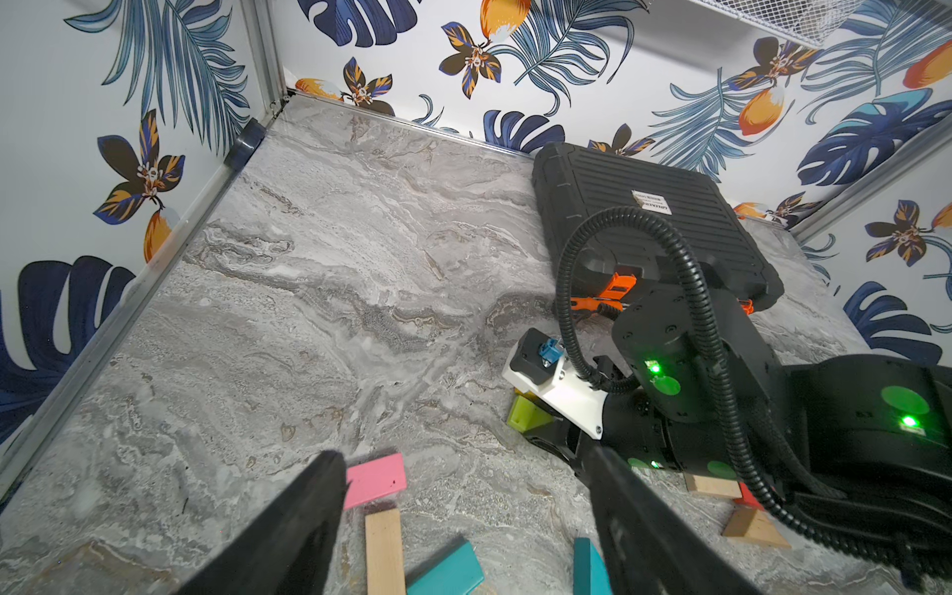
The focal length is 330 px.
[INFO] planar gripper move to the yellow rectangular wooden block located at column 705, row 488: Right by 27 centimetres, then down by 28 centimetres.
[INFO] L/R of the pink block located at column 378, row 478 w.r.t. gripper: Left.
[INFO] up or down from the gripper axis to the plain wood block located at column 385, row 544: In gripper coordinates, the vertical direction toward the plain wood block located at column 385, row 544 is down.
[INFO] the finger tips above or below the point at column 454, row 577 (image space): Above.
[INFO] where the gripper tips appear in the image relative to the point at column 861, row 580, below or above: Above.
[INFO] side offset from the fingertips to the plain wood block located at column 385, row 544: Left by 7 centimetres.
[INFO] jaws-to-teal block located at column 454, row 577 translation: Left by 1 centimetre, then down by 25 centimetres, then forward by 8 centimetres.
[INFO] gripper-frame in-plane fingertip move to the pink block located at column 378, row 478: Aligning the claw with the pink block located at column 378, row 478 in the end effector's frame takes 8 centimetres left and 20 centimetres down.
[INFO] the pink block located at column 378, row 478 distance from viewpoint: 30 centimetres.
